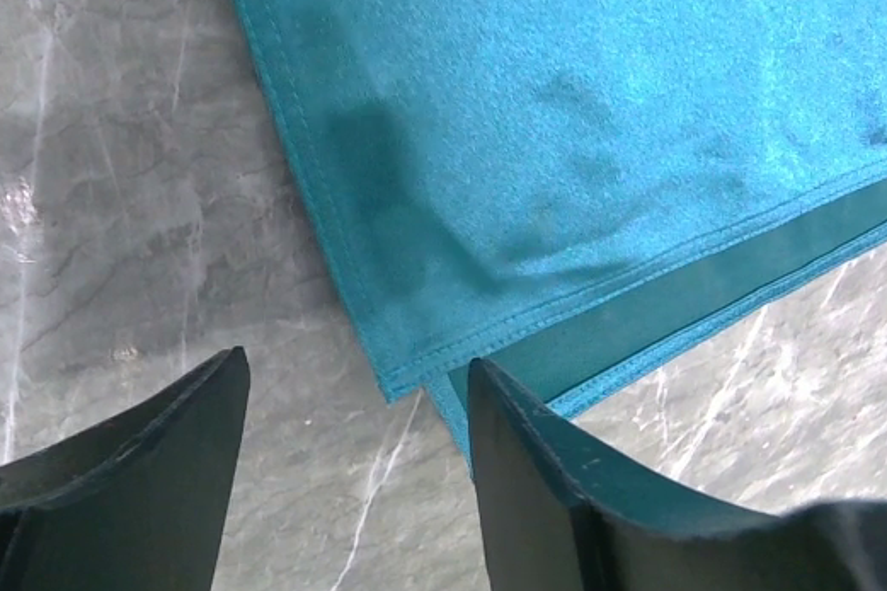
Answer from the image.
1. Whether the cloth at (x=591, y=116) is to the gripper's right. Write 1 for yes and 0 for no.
1
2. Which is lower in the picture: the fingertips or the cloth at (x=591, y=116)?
In the picture, the fingertips appear lower than the cloth at (x=591, y=116).
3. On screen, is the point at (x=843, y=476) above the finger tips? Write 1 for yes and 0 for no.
0.
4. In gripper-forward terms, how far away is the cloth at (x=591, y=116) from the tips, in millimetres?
In the gripper's forward direction, the gap from the tips to the cloth at (x=591, y=116) measures 63 millimetres.
